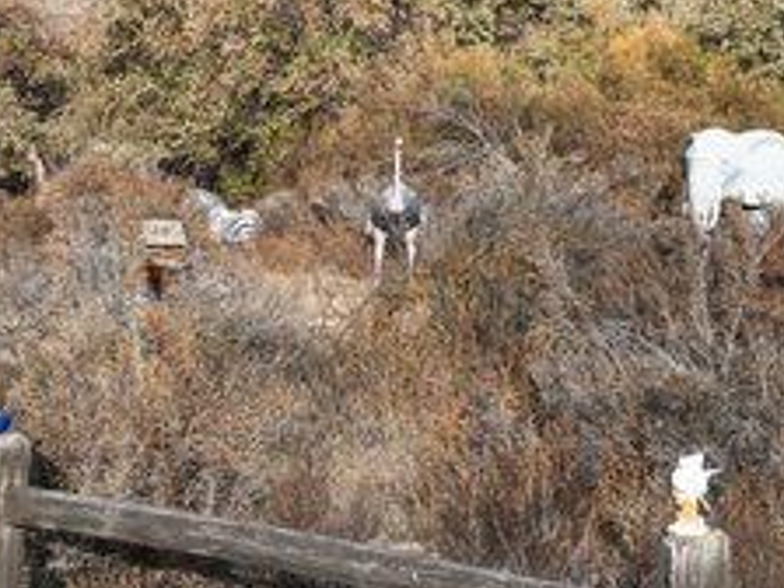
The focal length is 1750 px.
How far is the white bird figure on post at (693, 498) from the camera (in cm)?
468.4
